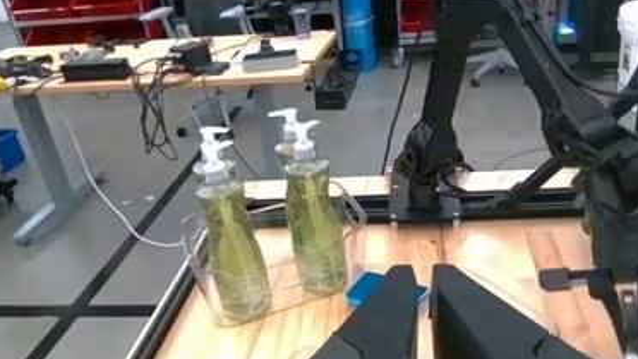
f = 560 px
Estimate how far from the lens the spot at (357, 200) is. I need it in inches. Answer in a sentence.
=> From the viewpoint of this photo, the spot at (357, 200) is 40 inches away.
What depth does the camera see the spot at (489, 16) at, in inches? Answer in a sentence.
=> Relative to the camera, the spot at (489, 16) sits at a depth of 27 inches.
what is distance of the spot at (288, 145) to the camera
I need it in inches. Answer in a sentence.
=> The distance between the camera and the spot at (288, 145) comes out to 31 inches.
